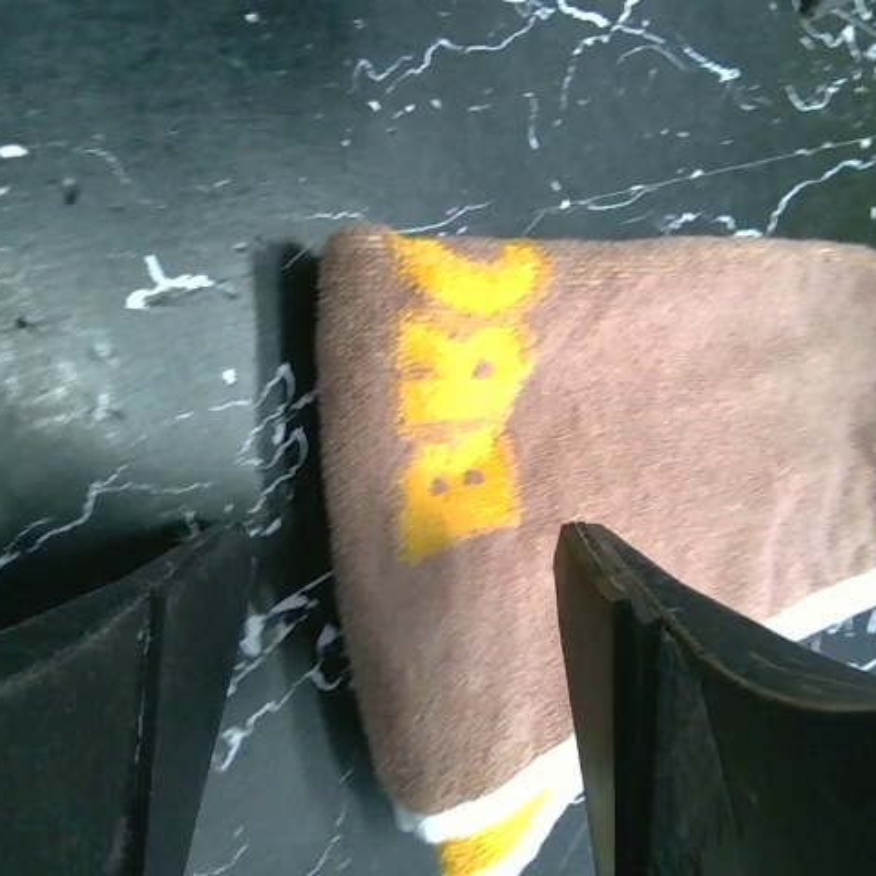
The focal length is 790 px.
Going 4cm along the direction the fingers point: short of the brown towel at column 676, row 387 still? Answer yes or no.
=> Yes
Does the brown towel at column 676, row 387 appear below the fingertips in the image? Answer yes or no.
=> No.
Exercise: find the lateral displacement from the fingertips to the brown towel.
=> Around 7.1cm to the right.
